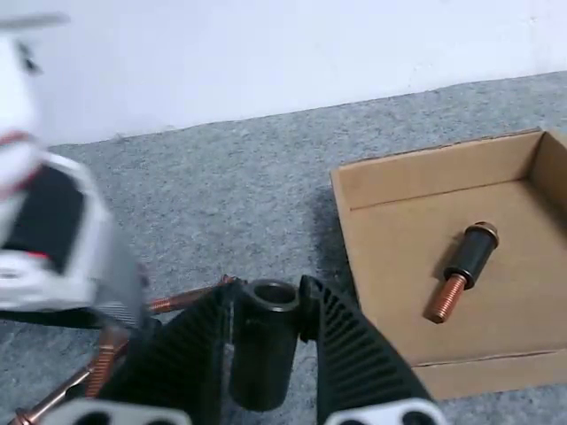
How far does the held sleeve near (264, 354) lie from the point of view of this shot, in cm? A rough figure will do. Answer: 12cm.
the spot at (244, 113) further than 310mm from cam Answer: Yes.
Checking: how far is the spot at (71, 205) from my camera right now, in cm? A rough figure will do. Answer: 13cm.
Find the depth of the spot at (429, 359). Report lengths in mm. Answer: 205mm.
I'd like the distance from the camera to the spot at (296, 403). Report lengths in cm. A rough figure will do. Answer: 20cm.
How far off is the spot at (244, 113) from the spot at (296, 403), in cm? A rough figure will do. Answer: 33cm.
